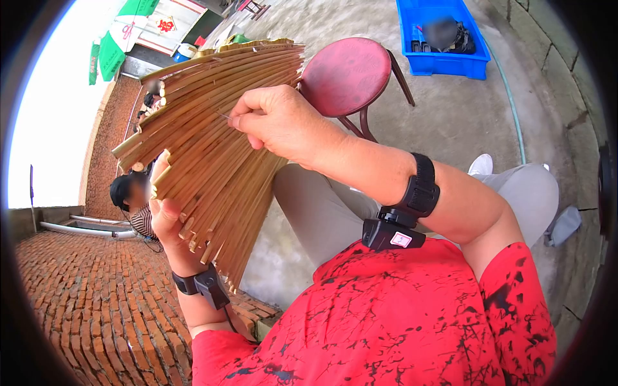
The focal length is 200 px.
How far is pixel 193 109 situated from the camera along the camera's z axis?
162 mm

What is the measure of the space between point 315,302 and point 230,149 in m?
0.235

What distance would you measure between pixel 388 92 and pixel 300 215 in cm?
73.7

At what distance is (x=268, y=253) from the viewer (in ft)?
3.714

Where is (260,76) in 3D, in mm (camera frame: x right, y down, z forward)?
(-81, -185, 275)

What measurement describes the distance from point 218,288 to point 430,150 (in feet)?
2.722

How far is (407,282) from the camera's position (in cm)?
19.1

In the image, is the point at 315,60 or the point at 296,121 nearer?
the point at 296,121

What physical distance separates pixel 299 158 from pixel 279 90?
0.066 m

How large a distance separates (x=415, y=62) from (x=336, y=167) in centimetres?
85.7

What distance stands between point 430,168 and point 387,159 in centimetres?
4.8

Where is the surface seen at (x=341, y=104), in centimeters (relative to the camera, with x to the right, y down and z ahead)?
(7.5, -20.6, 43.7)

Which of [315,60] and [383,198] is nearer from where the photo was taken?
[383,198]

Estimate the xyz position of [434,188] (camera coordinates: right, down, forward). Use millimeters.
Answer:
(115, -2, 157)

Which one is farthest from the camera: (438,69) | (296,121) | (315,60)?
(438,69)

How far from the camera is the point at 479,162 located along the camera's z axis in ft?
1.721

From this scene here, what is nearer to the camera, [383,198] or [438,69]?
[383,198]

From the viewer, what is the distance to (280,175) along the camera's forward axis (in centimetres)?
54.1

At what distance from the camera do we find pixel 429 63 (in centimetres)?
60.9

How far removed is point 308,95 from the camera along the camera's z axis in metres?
0.508

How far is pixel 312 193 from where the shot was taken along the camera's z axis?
49.2cm

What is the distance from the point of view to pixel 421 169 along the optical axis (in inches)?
6.35

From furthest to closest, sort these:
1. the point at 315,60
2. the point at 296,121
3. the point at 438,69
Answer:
the point at 438,69
the point at 315,60
the point at 296,121
